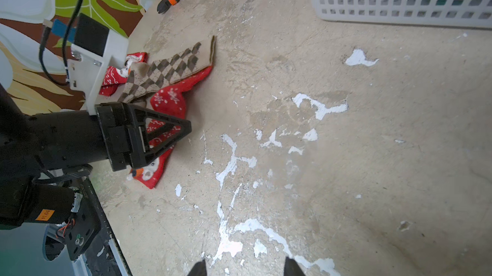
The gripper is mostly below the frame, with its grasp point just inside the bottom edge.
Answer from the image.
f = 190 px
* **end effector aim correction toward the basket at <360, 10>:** Right 0.13 metres, then up 0.14 metres
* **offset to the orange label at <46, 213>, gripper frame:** Left 0.33 metres, then down 0.12 metres, then forward 0.18 metres
